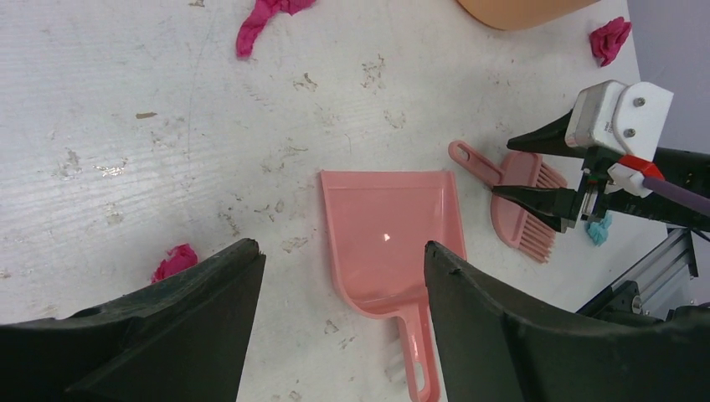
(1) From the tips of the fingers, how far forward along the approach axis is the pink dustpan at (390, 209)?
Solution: About 131 millimetres
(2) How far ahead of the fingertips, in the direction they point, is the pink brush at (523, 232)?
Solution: About 166 millimetres
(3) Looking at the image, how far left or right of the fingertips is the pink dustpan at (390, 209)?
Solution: 39 millimetres to the right
